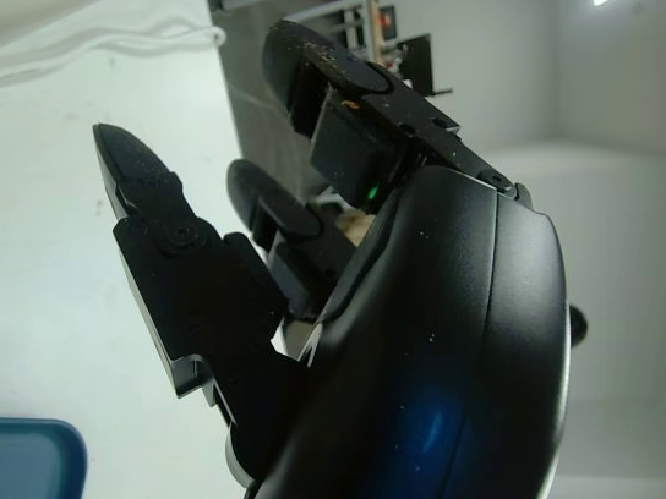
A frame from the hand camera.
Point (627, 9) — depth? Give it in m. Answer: ~2.369 meters
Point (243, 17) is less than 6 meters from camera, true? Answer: yes
